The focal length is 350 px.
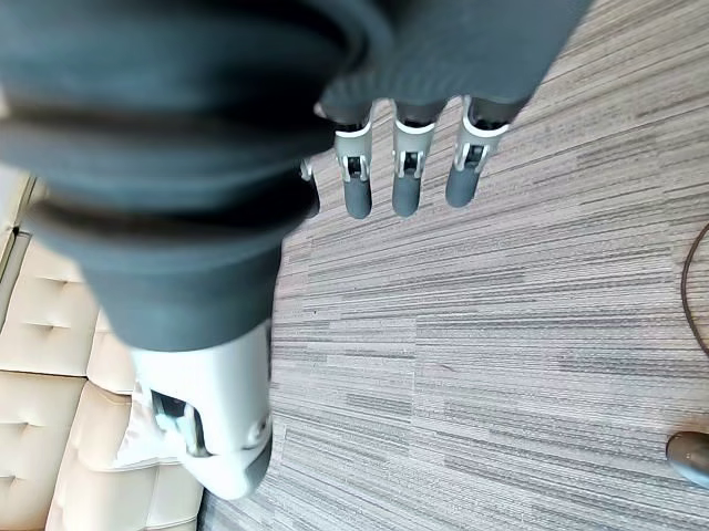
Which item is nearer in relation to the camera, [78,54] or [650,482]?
[78,54]

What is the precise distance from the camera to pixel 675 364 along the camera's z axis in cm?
47.5

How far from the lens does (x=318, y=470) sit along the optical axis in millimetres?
879

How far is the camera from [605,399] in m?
0.52

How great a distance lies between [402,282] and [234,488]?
2.430 feet

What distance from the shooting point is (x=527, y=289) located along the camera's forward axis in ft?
2.04

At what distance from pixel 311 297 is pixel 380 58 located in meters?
0.97

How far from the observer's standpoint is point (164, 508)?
1138mm

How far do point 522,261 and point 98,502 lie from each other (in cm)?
129.0

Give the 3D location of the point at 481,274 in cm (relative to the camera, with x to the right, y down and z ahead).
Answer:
(27.9, -1.3, 68.7)

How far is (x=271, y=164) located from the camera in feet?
0.18

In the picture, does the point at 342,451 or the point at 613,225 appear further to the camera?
the point at 342,451

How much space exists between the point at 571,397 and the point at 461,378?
0.18m

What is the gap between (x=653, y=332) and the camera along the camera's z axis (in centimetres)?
49.8

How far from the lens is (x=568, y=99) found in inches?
24.84

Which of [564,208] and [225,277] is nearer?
[225,277]

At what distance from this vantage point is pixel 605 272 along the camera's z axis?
0.55m

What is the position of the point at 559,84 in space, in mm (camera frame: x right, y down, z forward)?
(407, -363, 647)

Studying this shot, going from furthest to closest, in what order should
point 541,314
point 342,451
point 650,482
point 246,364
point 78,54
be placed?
point 342,451 > point 541,314 > point 650,482 > point 246,364 > point 78,54

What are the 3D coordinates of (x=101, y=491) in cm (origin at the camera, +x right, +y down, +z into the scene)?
(-69.4, 61.5, 102.3)

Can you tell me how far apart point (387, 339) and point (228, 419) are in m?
0.76

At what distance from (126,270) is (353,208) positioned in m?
0.14

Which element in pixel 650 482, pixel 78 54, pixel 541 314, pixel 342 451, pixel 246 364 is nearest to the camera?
pixel 78 54
